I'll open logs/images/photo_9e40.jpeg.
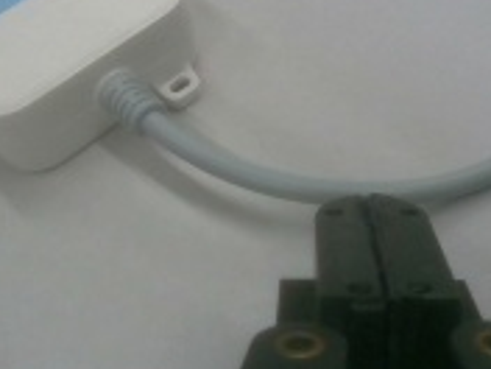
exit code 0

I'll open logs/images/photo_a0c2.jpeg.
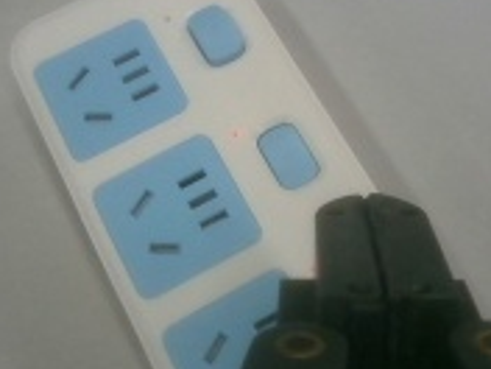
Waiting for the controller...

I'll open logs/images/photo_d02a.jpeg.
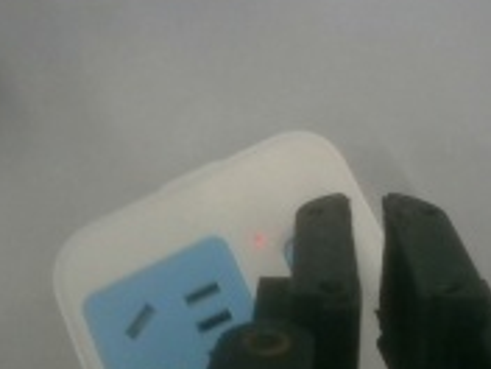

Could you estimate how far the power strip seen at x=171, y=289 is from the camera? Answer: about 5.2 inches
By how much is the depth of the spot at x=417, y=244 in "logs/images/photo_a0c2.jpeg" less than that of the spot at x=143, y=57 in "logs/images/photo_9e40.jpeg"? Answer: 3.6 inches
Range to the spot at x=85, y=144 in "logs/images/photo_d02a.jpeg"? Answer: about 6.8 inches
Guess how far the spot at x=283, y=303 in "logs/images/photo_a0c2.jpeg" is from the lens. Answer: about 3.5 inches
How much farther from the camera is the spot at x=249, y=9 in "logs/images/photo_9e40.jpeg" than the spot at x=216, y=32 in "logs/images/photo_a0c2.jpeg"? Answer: 1.7 inches
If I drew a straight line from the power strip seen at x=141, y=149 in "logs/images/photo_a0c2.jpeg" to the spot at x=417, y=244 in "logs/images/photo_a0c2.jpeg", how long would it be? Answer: about 3.6 inches
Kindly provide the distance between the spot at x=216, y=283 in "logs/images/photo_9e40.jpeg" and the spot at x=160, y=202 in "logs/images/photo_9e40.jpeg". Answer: about 1.2 inches
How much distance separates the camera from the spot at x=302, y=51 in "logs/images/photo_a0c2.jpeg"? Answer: about 7.9 inches
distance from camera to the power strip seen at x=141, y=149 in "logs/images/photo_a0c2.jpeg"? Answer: about 6.5 inches
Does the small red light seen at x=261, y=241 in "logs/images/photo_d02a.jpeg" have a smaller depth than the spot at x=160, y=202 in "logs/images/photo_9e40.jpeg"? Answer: yes
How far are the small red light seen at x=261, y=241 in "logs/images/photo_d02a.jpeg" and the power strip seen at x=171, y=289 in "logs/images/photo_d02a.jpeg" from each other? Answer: about 0.8 inches
